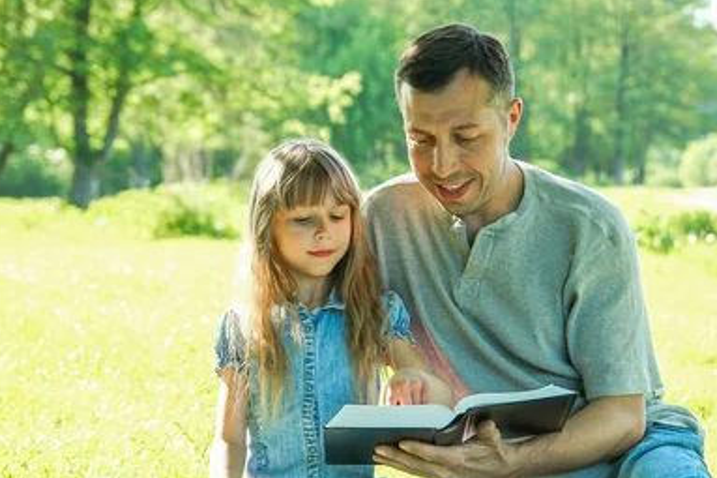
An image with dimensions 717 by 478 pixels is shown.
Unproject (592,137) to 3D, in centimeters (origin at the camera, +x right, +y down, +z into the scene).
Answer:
(968, -418, 4751)

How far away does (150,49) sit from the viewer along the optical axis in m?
20.9

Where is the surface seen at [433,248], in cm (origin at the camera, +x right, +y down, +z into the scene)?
(22, 3, 340)

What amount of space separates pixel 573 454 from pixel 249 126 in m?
29.6

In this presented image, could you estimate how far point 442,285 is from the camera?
133 inches

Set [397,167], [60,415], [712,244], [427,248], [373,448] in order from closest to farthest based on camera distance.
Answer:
1. [373,448]
2. [427,248]
3. [60,415]
4. [712,244]
5. [397,167]

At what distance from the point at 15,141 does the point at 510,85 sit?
17.9 m

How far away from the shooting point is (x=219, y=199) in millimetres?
17291

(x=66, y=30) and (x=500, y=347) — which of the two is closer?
(x=500, y=347)

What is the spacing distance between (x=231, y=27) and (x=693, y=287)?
1466cm

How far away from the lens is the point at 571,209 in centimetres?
319

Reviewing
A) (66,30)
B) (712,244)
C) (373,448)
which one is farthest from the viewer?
(66,30)

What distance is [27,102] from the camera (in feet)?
65.8

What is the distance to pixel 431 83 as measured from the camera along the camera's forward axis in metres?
3.07

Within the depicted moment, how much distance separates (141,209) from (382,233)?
1314 cm

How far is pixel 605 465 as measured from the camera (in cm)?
318

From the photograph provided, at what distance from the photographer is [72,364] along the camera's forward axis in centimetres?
610

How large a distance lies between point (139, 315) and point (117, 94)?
15.1 meters

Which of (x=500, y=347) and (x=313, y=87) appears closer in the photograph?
(x=500, y=347)

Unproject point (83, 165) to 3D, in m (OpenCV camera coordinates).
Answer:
(-5.11, -1.35, 21.80)

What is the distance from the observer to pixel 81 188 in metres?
21.8

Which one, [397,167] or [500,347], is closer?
[500,347]

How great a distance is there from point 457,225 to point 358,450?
78cm
